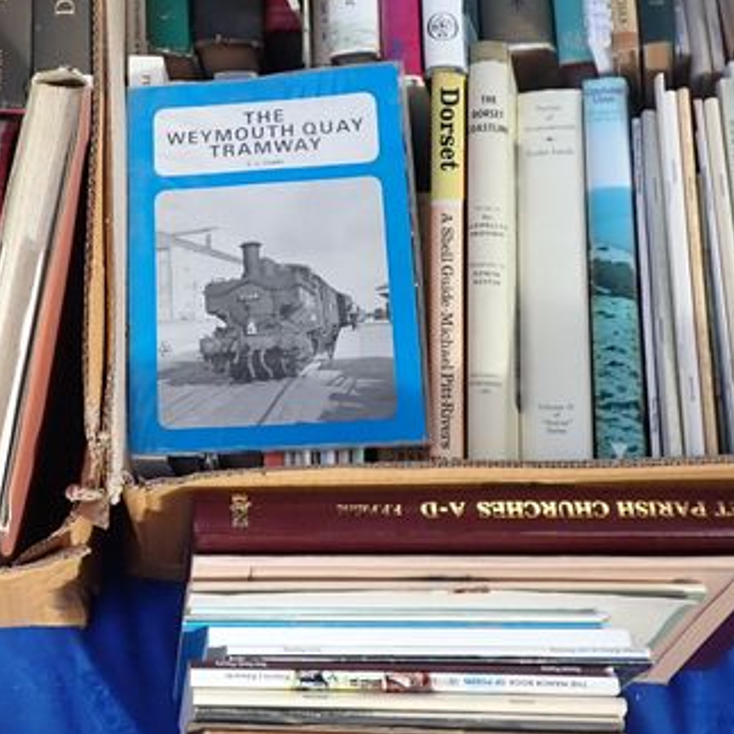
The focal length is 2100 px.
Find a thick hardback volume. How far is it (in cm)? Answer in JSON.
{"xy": [491, 257], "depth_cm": 115.3}
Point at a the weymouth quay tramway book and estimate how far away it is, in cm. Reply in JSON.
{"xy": [273, 264], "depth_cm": 114.8}
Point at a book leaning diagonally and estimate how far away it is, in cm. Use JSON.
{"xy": [19, 323], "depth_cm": 106.8}
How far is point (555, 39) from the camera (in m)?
1.209
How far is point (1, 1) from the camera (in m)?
1.202
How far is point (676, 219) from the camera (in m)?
1.141
